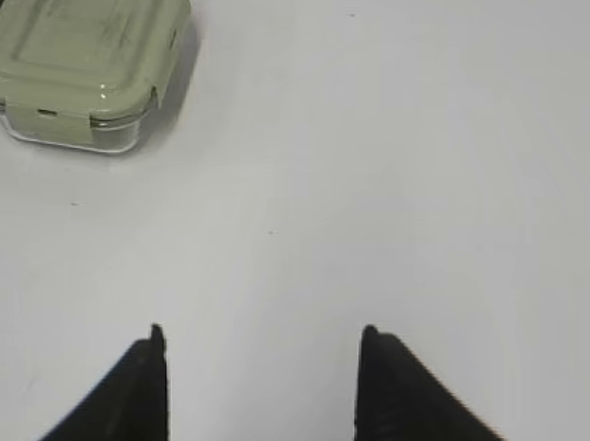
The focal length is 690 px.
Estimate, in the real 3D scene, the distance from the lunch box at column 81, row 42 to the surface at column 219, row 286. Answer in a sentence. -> The straight-line distance between the lunch box at column 81, row 42 and the surface at column 219, row 286 is 15.8 centimetres.
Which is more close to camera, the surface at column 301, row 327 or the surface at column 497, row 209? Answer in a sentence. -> When the surface at column 301, row 327 and the surface at column 497, row 209 are compared by distance to the camera, the closer is the surface at column 301, row 327.
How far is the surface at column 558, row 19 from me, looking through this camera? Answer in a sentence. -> Seen from the camera, the surface at column 558, row 19 lies at a depth of 54.5 centimetres.
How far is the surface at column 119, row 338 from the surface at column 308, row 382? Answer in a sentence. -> A straight line from the surface at column 119, row 338 to the surface at column 308, row 382 would be 10.0 centimetres long.
